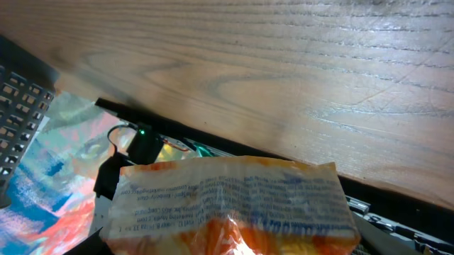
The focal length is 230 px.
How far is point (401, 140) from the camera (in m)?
0.15
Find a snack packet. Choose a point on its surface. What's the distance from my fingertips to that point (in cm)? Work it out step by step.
Where the fingertips would meet: pixel (224, 210), depth ≈ 9.5 cm
Snack packet: pixel (240, 205), depth ≈ 6.4 cm
Ahead = object depth − fingertip depth = 6.4 − 9.5 = -3.1 cm
Right of the fingertips ≈ 0.4 cm
Down from the fingertips ≈ -1.3 cm
Total distance = √(ahead² + right² + down²) = √((-3.1)² + 0.4² + (-1.3)²) = 3.4 cm
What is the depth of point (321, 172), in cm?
7.5
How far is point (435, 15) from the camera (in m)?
0.07
